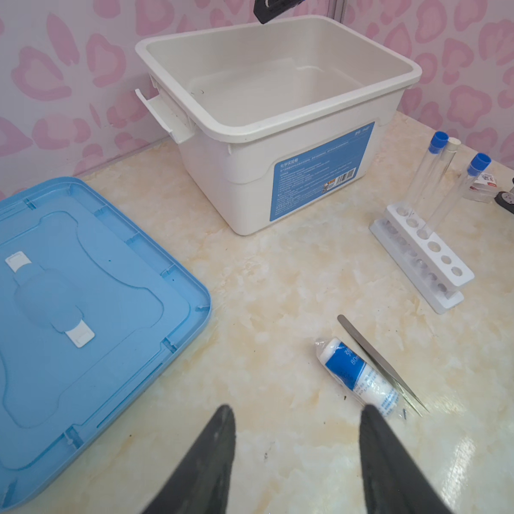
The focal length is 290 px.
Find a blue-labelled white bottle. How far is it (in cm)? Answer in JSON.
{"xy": [352, 372], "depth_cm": 29.6}
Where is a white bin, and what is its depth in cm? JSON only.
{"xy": [275, 102], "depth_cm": 53.1}
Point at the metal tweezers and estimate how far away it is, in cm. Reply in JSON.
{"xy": [381, 363], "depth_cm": 32.7}
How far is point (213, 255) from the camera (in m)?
0.399
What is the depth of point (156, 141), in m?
0.559
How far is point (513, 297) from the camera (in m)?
0.408
